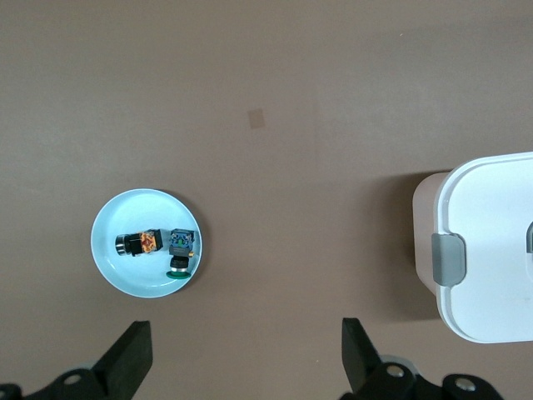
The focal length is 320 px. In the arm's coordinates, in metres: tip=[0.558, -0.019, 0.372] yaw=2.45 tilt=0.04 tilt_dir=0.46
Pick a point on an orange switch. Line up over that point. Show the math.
Orange switch: at (139, 243)
Going straight down, the gripper lands at: (267, 212)
Gap right in the picture ≈ -0.207 m
Gap up in the picture ≈ -0.044 m
Picture right, in the arm's axes = (cos(yaw), sin(yaw)) = (cos(2.45), sin(2.45)) = (-0.770, 0.638)
Picture up, in the arm's axes = (-sin(yaw), cos(yaw)) = (-0.638, -0.770)
Move = gap right × picture right + gap up × picture up = -0.207 × (-0.770, 0.638) + (-0.044) × (-0.638, -0.770) = (0.187, -0.098) m
Target = tip + move = (0.558, -0.019) + (0.187, -0.098) = (0.745, -0.117) m
Length of the move = √(0.187² + (-0.098)²) = 0.211 m
Already lined up (within 0.02 m)? 0.211 ≥ 0.02, so no
